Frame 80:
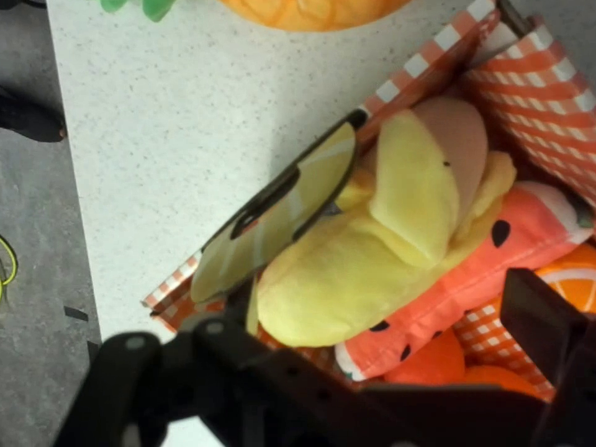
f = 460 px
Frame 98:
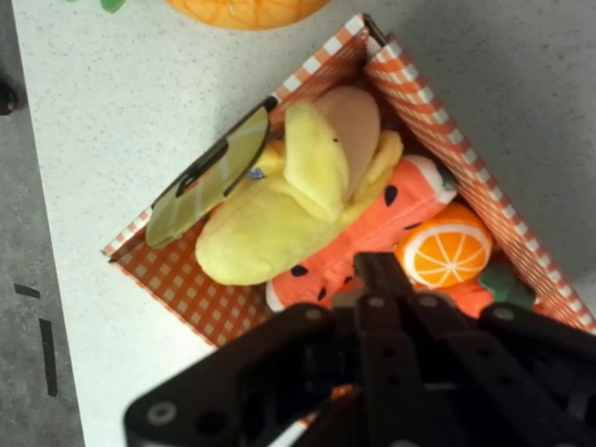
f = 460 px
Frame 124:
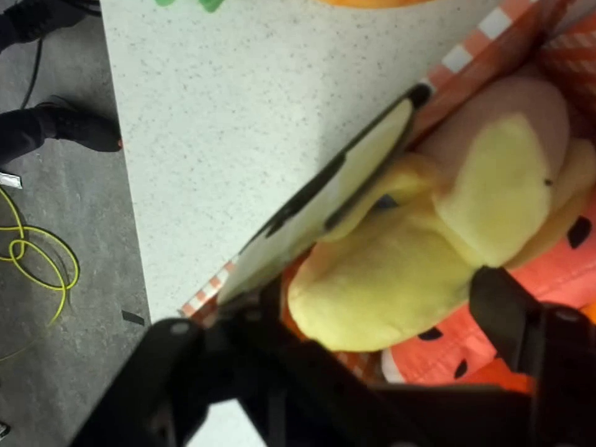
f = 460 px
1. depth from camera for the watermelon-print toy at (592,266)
16.8 cm.
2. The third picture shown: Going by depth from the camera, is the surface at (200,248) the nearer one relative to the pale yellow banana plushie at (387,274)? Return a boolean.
False
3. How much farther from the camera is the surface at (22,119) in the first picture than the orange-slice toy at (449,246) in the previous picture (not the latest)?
95.9 cm.
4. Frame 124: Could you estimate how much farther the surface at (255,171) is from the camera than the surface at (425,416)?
17.0 cm.
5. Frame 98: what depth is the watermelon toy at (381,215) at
25.0 cm.
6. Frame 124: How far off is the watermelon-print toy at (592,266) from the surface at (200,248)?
21.5 cm.
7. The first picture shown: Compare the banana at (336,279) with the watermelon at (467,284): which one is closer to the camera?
The banana.
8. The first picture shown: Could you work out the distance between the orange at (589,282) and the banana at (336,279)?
12.0 cm.
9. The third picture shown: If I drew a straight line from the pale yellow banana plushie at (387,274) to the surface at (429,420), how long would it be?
7.3 cm.
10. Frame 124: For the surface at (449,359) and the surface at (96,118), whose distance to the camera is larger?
The surface at (96,118).
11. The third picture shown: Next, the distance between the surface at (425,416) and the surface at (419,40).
16.4 cm.
